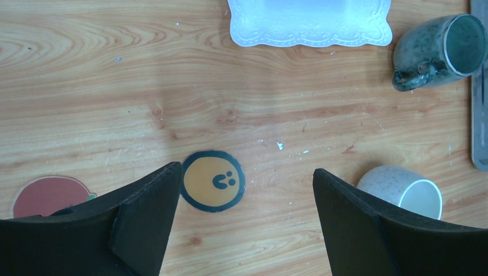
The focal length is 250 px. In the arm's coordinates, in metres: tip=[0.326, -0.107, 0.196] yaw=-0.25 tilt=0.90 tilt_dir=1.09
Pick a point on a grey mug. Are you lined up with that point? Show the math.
Grey mug: pixel (441, 50)
Going straight down, the gripper lands at: (210, 153)
Gap right in the picture ≈ 0.283 m
Gap up in the picture ≈ 0.138 m
Picture right, in the arm's axes = (cos(yaw), sin(yaw)) = (cos(-0.25), sin(-0.25)) = (0.969, -0.247)
Picture up, in the arm's axes = (-sin(yaw), cos(yaw)) = (0.247, 0.969)
Move = gap right × picture right + gap up × picture up = 0.283 × (0.969, -0.247) + 0.138 × (0.247, 0.969) = (0.308, 0.064) m
Target = tip + move = (0.326, -0.107) + (0.308, 0.064) = (0.634, -0.043) m
Distance to move = √(0.308² + 0.064²) = 0.315 m
Lined up (within 0.02 m)? 0.315 ≥ 0.02, so no
